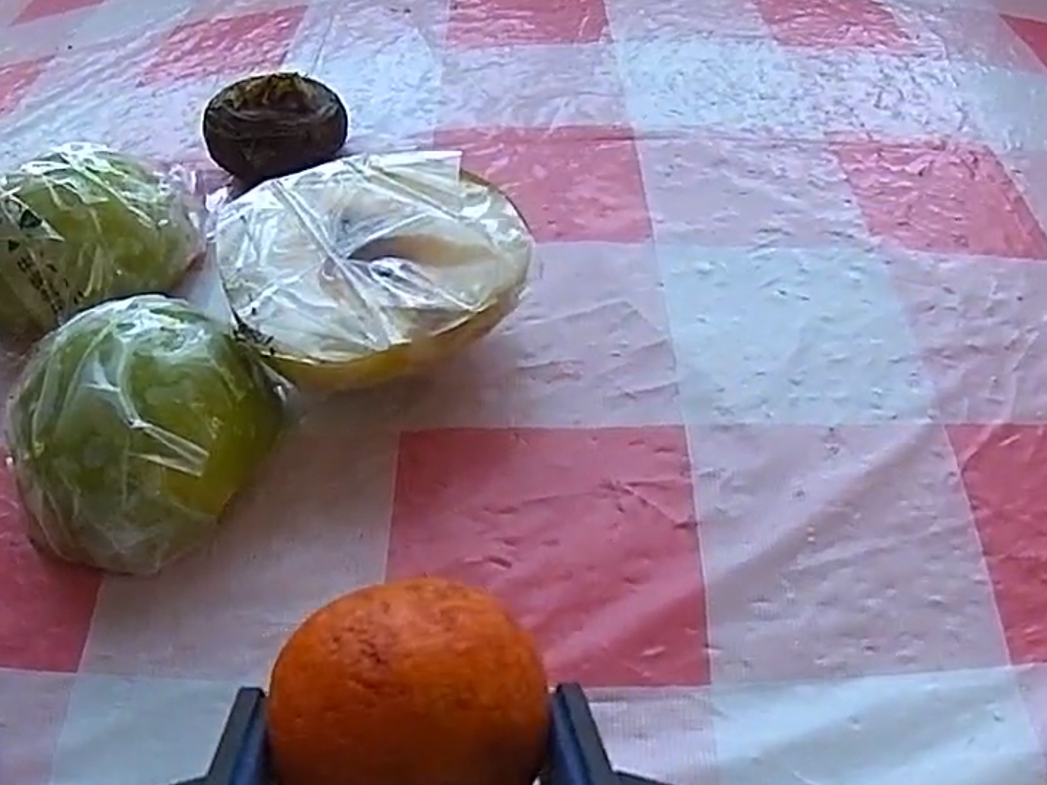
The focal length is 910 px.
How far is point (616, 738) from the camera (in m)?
0.139
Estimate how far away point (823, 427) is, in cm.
17.0
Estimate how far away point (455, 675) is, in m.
0.105
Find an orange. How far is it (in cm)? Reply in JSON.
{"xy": [414, 690], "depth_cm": 10.4}
